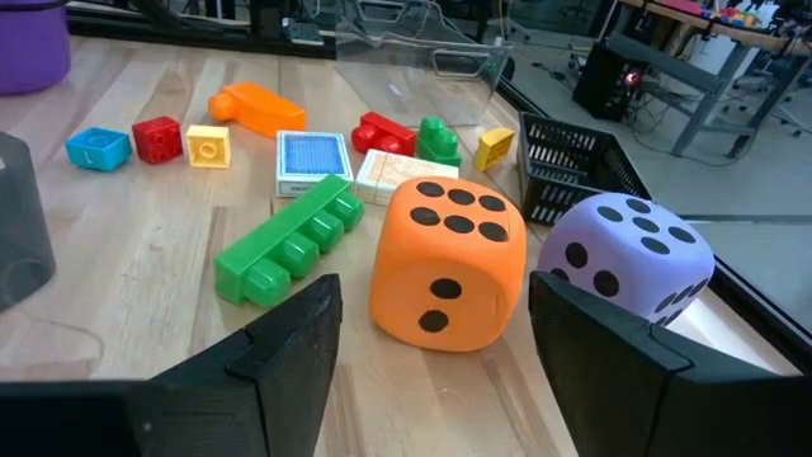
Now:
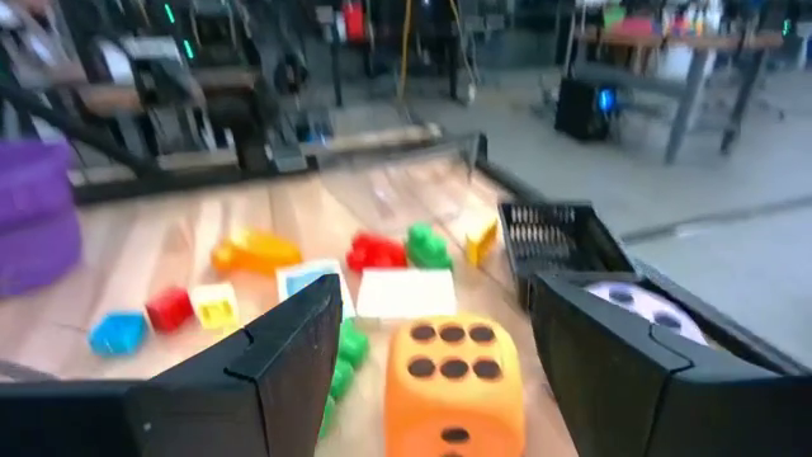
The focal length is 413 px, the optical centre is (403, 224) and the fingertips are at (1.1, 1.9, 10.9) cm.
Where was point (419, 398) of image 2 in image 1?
[418, 241]
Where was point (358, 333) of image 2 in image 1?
[354, 198]
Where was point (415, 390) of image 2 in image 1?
[416, 233]
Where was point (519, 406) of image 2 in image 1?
[520, 270]
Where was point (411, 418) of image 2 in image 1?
[406, 260]
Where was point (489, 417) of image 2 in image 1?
[487, 272]
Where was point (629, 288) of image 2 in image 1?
[646, 201]
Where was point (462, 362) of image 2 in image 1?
[468, 220]
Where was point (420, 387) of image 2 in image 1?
[421, 231]
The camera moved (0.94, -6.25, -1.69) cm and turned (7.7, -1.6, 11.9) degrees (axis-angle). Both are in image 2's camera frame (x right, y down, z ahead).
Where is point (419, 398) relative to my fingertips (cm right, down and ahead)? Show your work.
Same point in image 1: (418, 241)
Lens distortion: small
Corrected for the turn = (418, 241) rotated by (-7.7, 1.6, -11.9) degrees = (439, 292)
Parallax in y = 292 - 398 = -106 px
Pixels from centre = 292 - 224 = 68 px
Depth = (focal length * move down - pixels from centre * move ahead) / parallax = (413 * (-6.25) - 68 * (-1.69)) / (-106) = (-2581.25 - (-114.92)) / (-106) = -2466.33 / (-106) = 23.3 cm
Right of the camera = (x - centre x) * depth / focal length = (419 - 403) * 23.3 / 413 = 0.9 cm
Down from the camera = (y - centre y) * depth / focal length = (398 - 224) * 23.3 / 413 = 9.8 cm
Offset = (right, down, depth) - fingertips = (0.9, 9.8, 23.3) - (1.1, 1.9, 10.9) = (-0.2, 7.9, 12.4) cm
Would the fingertips close on that exact spot? no
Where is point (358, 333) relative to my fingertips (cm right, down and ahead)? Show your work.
Same point in image 1: (354, 198)
Lens distortion: small
Corrected for the turn = (354, 198) rotated by (-7.7, 1.6, -11.9) degrees = (367, 263)
Parallax in y = 263 - 333 = -70 px
Pixels from centre = 263 - 224 = 39 px
Depth = (focal length * move down - pixels from centre * move ahead) / parallax = (413 * (-6.25) - 39 * (-1.69)) / (-70) = (-2581.25 - (-65.91)) / (-70) = -2515.34 / (-70) = 35.9 cm
Right of the camera = (x - centre x) * depth / focal length = (358 - 403) * 35.9 / 413 = -3.9 cm
Down from the camera = (y - centre y) * depth / focal length = (333 - 224) * 35.9 / 413 = 9.5 cm
Offset = (right, down, depth) - fingertips = (-3.9, 9.5, 35.9) - (1.1, 1.9, 10.9) = (-5.0, 7.6, 25.0) cm
Would the fingertips close on that exact spot? no
